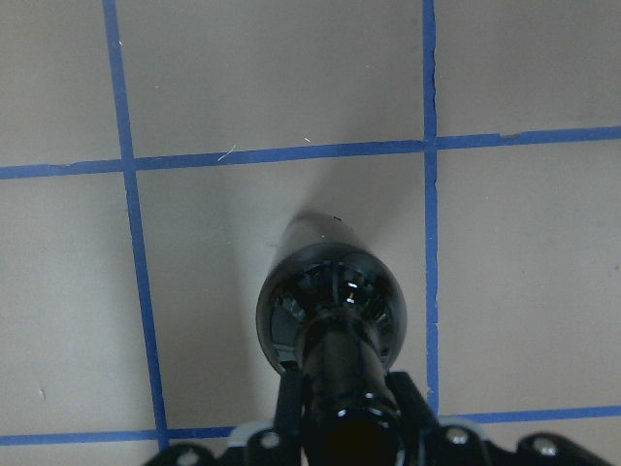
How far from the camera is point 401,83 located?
13.60 inches

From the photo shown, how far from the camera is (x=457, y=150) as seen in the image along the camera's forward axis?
354 millimetres

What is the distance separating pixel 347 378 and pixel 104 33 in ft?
1.10

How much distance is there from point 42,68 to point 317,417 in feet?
1.18

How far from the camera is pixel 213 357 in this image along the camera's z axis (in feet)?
1.27

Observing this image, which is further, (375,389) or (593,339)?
(593,339)

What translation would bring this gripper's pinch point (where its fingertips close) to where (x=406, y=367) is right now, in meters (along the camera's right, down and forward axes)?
(0.067, 0.058, 0.227)

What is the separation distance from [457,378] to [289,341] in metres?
0.25

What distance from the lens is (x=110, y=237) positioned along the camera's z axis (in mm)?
371

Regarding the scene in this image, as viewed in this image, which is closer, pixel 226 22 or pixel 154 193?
pixel 226 22

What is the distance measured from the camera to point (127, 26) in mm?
342

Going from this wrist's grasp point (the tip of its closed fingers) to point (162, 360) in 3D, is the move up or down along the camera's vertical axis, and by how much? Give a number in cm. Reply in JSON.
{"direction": "down", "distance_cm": 5.3}

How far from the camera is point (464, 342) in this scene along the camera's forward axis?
1.253 ft

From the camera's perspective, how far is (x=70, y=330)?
386 millimetres

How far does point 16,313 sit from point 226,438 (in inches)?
8.35

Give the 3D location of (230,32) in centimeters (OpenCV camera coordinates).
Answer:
(-6.5, -15.1, 34.1)

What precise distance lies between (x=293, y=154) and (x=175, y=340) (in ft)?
0.62

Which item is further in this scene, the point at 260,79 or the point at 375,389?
the point at 260,79

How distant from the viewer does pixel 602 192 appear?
1.174 ft

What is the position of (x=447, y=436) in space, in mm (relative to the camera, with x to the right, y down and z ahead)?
(33, 51, 111)

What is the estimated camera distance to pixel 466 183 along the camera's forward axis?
1.175 ft

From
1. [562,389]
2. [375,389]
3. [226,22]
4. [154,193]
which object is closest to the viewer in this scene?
[375,389]

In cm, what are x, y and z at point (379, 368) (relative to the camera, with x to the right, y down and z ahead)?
(2.1, 4.6, 14.9)

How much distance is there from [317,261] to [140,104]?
0.23 m

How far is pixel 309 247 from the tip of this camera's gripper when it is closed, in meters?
0.08

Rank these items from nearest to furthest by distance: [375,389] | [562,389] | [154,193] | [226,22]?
[375,389] < [226,22] < [154,193] < [562,389]

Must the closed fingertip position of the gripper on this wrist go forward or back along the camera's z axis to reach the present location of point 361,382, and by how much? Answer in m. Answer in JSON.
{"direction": "back", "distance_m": 0.029}
